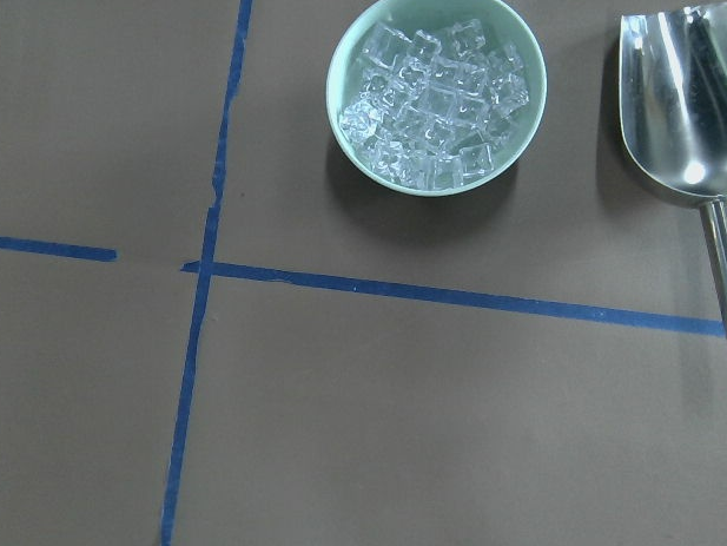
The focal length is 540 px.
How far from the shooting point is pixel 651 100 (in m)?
0.362

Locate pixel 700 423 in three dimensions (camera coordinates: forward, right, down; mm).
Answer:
(362, 224, 100)

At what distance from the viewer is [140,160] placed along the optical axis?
1.376 feet

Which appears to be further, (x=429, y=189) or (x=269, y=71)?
(x=269, y=71)

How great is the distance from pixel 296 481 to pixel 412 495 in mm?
83

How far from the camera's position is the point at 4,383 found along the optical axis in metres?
0.419

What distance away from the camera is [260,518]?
1.279 ft

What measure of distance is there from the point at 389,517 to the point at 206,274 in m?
0.218

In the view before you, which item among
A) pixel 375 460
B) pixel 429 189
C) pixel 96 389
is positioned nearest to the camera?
pixel 429 189

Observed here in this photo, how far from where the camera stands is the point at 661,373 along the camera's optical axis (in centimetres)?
36.7

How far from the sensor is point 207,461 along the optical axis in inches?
15.63

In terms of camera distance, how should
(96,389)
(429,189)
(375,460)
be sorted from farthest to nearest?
(96,389), (375,460), (429,189)

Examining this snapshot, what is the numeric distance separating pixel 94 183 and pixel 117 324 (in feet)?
0.367

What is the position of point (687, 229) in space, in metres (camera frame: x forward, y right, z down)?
(0.372, 0.221, -0.030)

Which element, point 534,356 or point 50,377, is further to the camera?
point 50,377

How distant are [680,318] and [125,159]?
1.373ft

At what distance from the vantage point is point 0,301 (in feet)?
1.393

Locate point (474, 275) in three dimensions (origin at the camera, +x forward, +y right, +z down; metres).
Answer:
(0.386, 0.078, 0.002)

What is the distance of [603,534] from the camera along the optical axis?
364 mm

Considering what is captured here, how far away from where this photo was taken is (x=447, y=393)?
38.2 centimetres

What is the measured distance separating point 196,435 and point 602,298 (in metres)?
0.305

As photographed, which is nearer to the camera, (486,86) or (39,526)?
(486,86)

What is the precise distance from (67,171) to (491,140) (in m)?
0.323
